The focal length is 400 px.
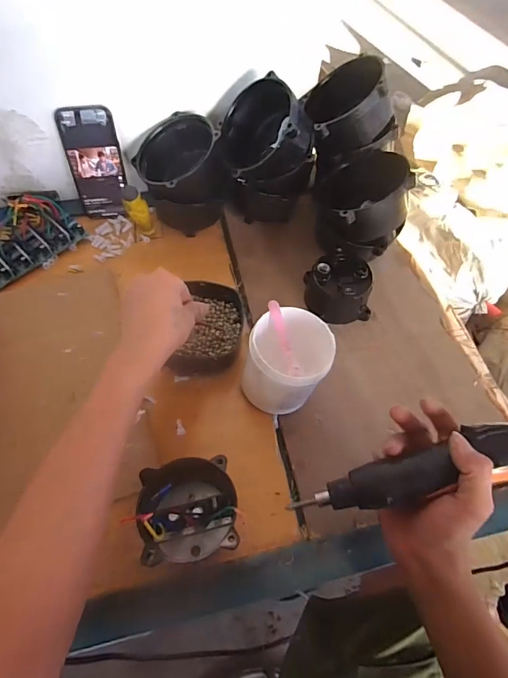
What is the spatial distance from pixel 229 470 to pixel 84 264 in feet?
1.27

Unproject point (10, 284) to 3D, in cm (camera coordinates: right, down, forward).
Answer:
(-36.0, -8.0, 58.6)

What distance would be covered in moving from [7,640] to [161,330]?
0.813 ft

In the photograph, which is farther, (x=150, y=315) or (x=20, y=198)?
(x=20, y=198)

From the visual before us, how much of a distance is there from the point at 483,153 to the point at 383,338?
1179mm

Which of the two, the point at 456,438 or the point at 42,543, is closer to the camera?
the point at 42,543

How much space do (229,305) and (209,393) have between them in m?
0.13

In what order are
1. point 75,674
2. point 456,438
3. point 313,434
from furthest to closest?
point 75,674 > point 313,434 > point 456,438

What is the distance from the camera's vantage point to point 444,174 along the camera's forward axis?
1.47 m

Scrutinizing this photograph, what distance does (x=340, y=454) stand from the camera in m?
0.48

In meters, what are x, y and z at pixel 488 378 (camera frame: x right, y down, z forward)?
(0.321, 0.054, 0.542)

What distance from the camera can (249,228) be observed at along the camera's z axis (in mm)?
669

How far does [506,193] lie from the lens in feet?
4.44

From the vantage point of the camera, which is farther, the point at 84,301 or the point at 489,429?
the point at 84,301

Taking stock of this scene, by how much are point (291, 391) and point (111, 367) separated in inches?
7.50

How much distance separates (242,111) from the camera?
0.58 metres

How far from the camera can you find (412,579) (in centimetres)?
34.6

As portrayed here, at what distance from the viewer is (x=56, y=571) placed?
263 millimetres

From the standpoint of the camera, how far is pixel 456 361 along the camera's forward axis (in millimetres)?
555

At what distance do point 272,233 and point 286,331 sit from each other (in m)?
0.26

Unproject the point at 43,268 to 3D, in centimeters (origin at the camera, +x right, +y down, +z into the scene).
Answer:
(-32.3, -10.8, 60.7)

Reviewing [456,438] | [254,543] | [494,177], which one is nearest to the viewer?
[456,438]

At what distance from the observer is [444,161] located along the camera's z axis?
1473 millimetres
